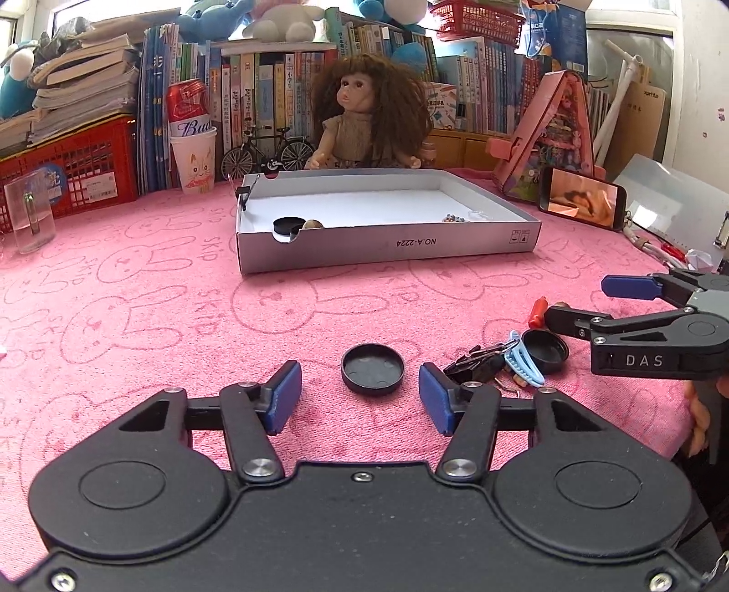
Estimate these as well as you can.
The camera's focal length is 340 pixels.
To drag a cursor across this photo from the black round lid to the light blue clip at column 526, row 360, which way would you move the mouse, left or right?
right
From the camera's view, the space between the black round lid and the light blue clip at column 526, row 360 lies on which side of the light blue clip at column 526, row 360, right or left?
left
